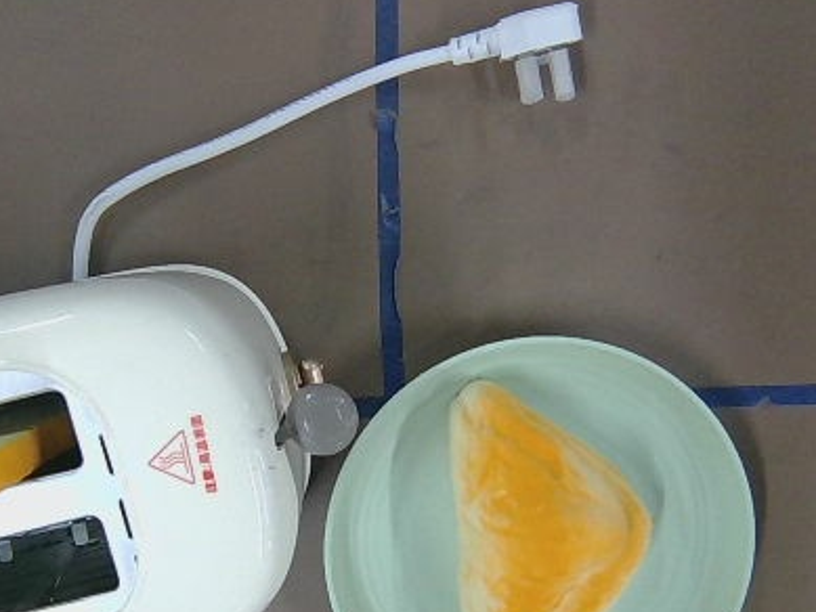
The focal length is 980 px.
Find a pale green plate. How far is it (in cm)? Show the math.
Position in the image: (391, 543)
Endpoints: (326, 543), (754, 543)
Apparent span = 754 - 326 = 428 px
Real span ≈ 20.0 cm
Distance = focal length * real span / apparent span = 980 * 20.0 / 428 = 45.8 cm
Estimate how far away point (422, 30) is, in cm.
43.5
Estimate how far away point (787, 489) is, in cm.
47.2
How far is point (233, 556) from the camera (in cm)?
31.2
